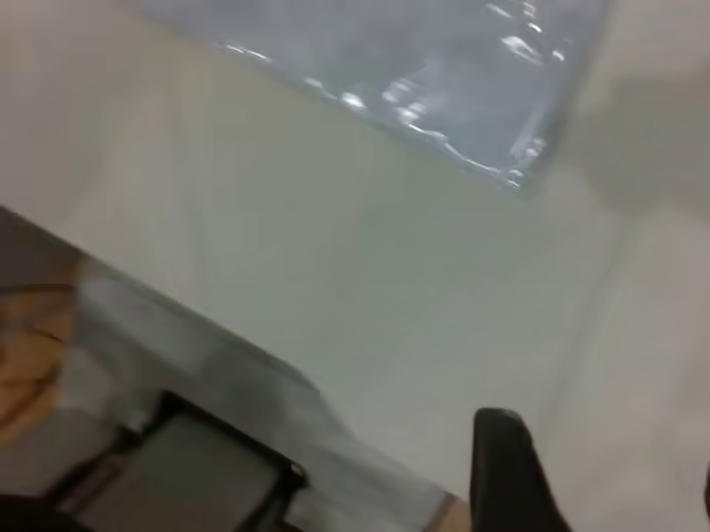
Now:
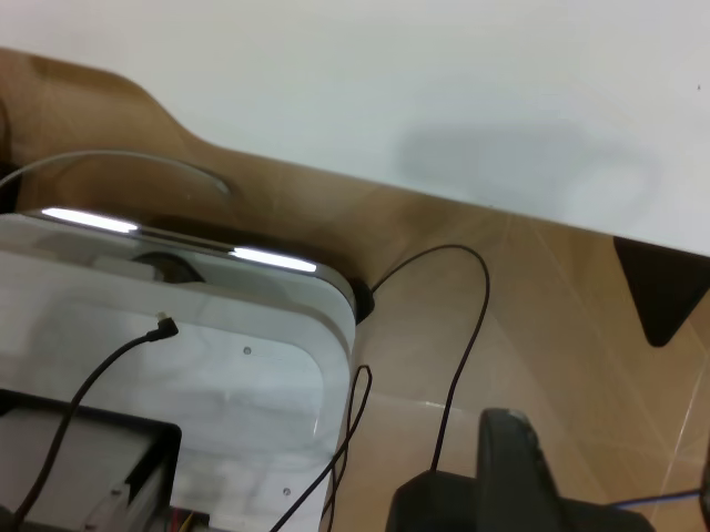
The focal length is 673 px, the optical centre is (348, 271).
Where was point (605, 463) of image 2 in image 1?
out of view
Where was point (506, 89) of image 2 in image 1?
[631, 495]
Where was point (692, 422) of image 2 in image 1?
out of view
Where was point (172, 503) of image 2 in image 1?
[285, 521]
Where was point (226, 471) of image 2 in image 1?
[332, 516]
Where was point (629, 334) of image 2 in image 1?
out of view
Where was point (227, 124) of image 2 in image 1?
[376, 428]
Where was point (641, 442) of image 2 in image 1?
out of view
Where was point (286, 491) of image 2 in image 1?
out of view
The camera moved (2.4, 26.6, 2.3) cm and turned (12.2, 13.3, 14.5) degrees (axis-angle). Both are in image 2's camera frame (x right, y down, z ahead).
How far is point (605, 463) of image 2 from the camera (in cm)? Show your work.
Match in image 1: out of view, so can't triangulate
Depth ≈ 124.6 cm
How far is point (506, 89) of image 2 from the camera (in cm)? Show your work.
Match in image 1: (631, 495)
Lens distortion: small
Without the rotation = (631, 495) rotated by (-12.2, -13.3, -14.5) degrees = (541, 580)
Parallax in y = 580 - 89 = 491 px
Pixels from centre = 580 - 271 = 309 px
Depth = (focal length · move down - pixels from centre · move ahead) / parallax = (673 · 26.6 - 309 · 2.3) / 491 = (17901.8 - 710.7) / 491 = 17191.1 / 491 = 35.0 cm
